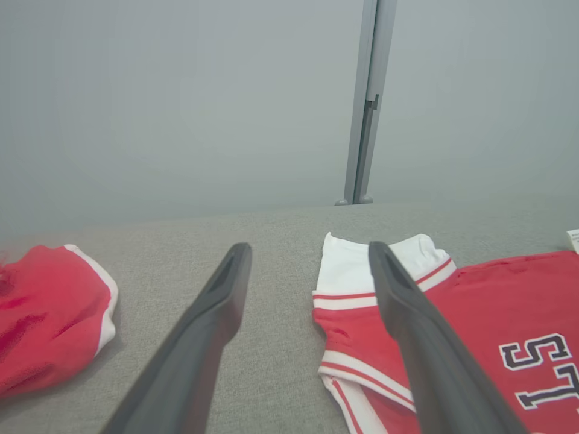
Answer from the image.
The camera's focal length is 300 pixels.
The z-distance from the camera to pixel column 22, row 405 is 19.2cm.
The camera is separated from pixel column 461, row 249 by 33.7cm.
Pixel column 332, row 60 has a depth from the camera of 62.4cm.
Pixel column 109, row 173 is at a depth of 63.6cm.
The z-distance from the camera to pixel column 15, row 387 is 18.2cm.
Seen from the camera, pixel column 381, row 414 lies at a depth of 17.9cm.
